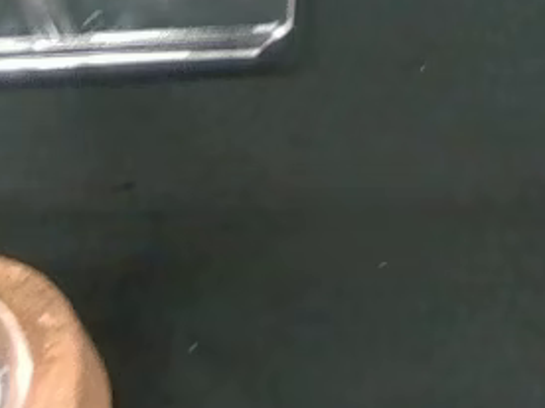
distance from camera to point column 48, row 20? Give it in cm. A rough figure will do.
about 42 centimeters

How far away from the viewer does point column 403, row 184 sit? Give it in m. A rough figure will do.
about 0.36 meters

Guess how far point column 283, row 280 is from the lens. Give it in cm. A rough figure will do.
about 35 centimeters

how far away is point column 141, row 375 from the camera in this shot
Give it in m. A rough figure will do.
about 0.34 meters

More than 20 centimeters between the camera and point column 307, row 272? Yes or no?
yes

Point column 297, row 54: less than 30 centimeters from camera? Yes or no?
no

